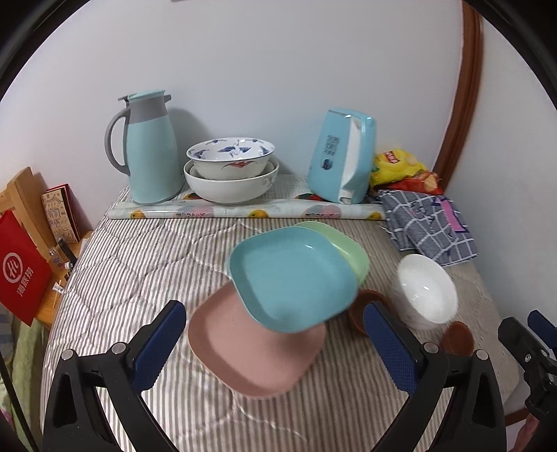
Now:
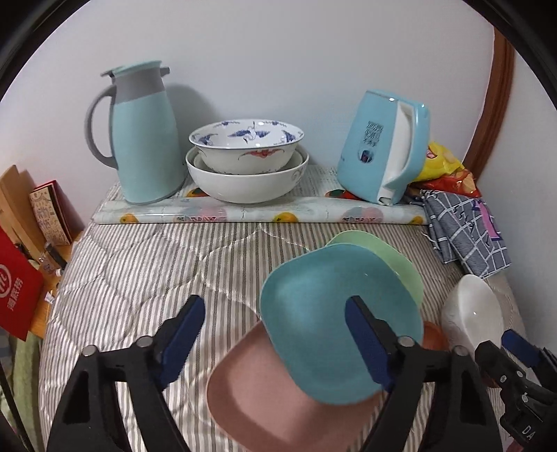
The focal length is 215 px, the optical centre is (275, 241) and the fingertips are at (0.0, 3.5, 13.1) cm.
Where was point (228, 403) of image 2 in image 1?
[205, 341]
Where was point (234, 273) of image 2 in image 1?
[216, 253]
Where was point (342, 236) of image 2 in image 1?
[300, 225]
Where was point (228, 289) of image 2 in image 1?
[211, 263]
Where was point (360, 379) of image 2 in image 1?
[305, 321]
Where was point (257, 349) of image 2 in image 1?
[228, 301]
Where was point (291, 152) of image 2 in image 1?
[265, 163]
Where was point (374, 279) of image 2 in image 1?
[317, 252]
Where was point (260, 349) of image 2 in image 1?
[231, 302]
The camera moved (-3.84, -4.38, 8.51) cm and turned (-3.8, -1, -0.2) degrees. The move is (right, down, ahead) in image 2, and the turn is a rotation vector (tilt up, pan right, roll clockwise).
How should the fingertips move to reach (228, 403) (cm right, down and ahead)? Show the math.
Same point in image 1: (205, 341)
Lens distortion: too large to triangulate
Estimated depth ≈ 15.3 cm
Right of the camera ≈ -4.4 cm
Down from the camera ≈ 14.9 cm
From the fingertips = (right, down, depth) - fingertips = (-4.4, 14.9, 15.3) - (0.0, 3.5, 13.1) = (-4.4, 11.4, 2.2) cm
Would closing now pinch that exact spot? no
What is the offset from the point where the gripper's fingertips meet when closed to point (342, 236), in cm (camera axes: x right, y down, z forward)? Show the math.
Same point in image 1: (300, 225)
Lens distortion: small
Without the rotation = (300, 225) rotated by (3.8, 1, 0.2) degrees = (304, 211)
Shift in x = 304 - 342 = -38 px
Pixels from centre = 304 - 275 = 29 px
Depth = (focal length · move right - pixels from centre · move ahead) / shift = (215 · (-3.84) - 29 · 8.51) / (-38) = (-825.6 - 246.79) / (-38) = -1072.39 / (-38) = 28.2 cm
Right of the camera ≈ 9.1 cm
Down from the camera ≈ -0.8 cm
From the fingertips = (right, down, depth) - fingertips = (9.1, -0.8, 28.2) - (0.0, 3.5, 13.1) = (9.1, -4.3, 15.1) cm
Would closing now pinch that exact spot? no
